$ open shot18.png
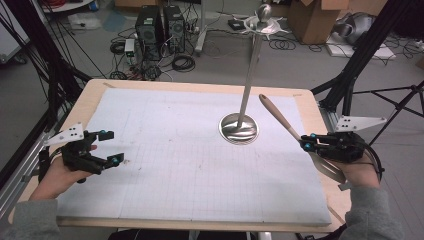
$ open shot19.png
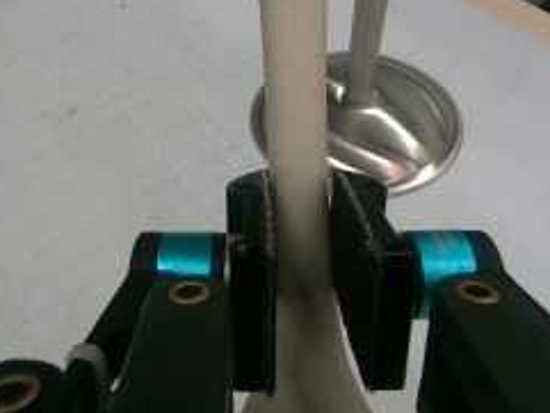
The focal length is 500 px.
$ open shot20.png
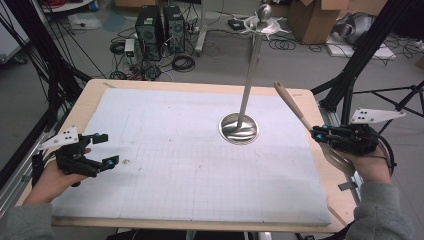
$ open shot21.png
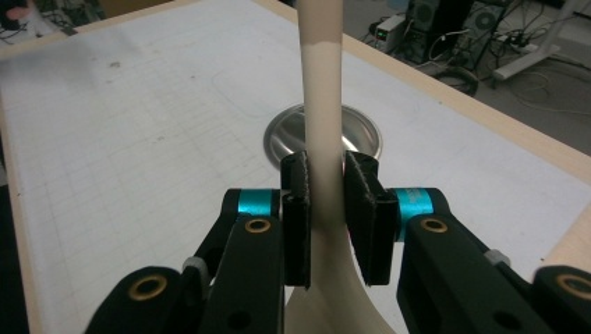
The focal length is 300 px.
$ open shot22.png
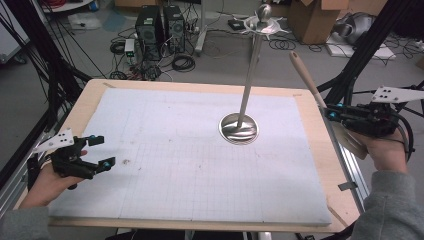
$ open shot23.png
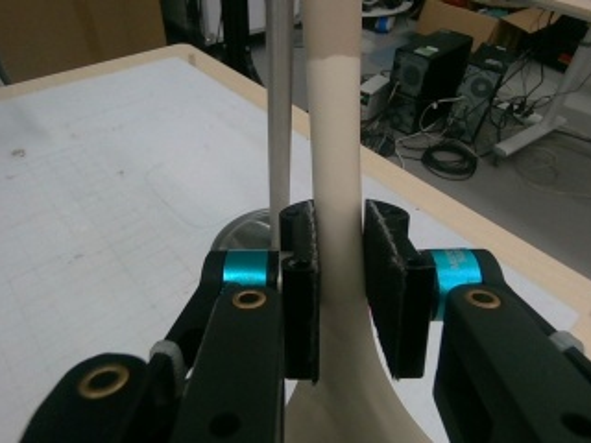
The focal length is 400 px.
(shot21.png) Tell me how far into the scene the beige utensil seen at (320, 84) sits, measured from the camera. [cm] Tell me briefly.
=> The depth is 9.7 cm.
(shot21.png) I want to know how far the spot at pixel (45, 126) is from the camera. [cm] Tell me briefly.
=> Roughly 42.2 cm from the viewpoint.
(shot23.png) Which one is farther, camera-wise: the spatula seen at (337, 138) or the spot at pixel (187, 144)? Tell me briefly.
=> That's the spot at pixel (187, 144).
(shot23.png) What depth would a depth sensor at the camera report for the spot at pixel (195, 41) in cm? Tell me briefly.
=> 210.3 cm or so.
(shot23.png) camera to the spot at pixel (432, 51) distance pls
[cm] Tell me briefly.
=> About 164.6 cm from the camera.
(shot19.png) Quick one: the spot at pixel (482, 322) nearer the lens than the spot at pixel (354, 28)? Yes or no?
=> Yes.
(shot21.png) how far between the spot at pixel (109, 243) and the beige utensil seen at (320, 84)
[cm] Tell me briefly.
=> Around 29.6 cm.
